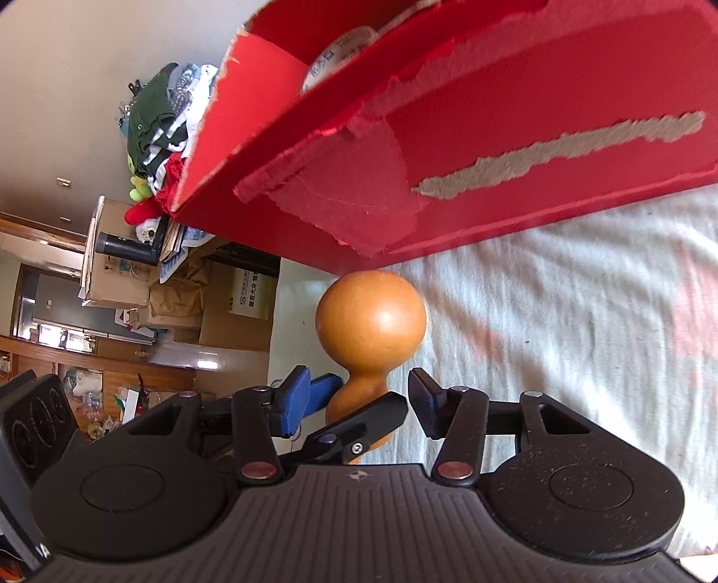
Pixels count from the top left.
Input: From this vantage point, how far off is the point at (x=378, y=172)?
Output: 12.5 cm
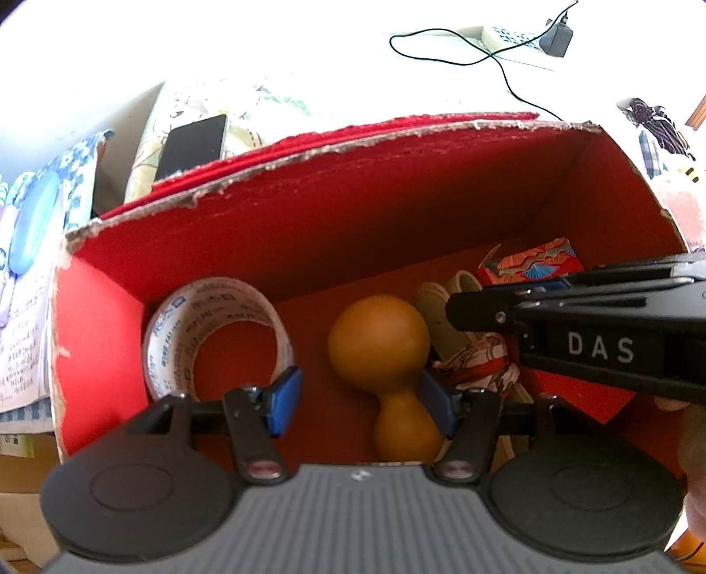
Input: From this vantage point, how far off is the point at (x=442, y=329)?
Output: 18.3 cm
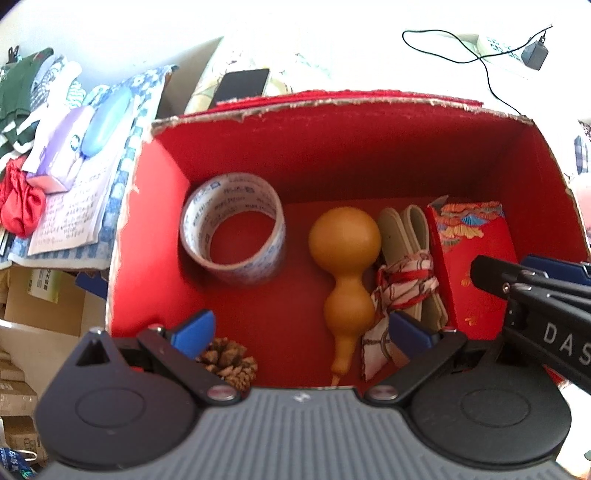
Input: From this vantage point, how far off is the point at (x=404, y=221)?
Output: 20.5 cm
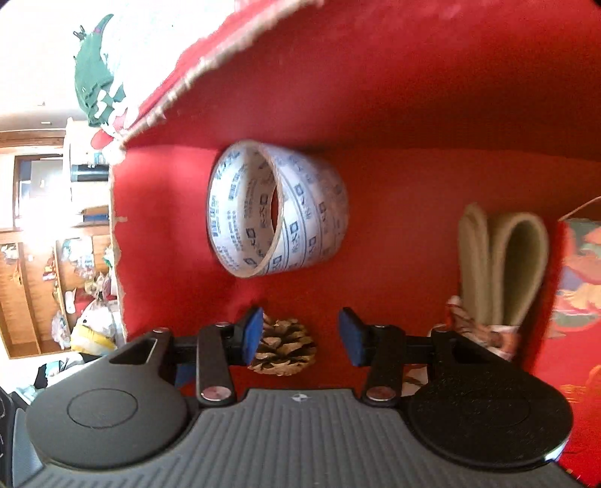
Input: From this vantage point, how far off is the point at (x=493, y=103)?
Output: 7.4 cm
